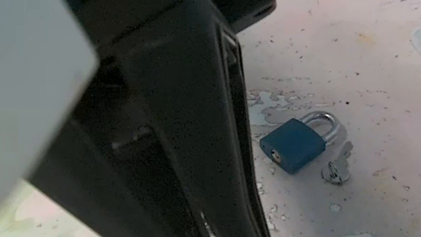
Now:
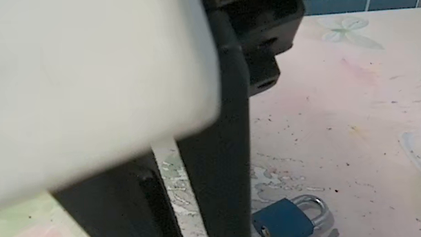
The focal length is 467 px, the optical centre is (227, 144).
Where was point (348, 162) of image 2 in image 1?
[358, 70]
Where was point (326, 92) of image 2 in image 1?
[328, 2]
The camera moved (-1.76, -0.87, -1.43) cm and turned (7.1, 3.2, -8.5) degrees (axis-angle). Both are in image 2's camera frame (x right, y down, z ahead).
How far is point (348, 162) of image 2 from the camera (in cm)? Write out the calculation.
In image 1: (358, 70)
Lens distortion: small, but non-square pixels can throw off triangulation
Depth by eye ≈ 44.9 cm
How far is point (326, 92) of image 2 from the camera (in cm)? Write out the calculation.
In image 1: (328, 2)
Lens distortion: small, but non-square pixels can throw off triangulation
Depth by eye ≈ 54.9 cm
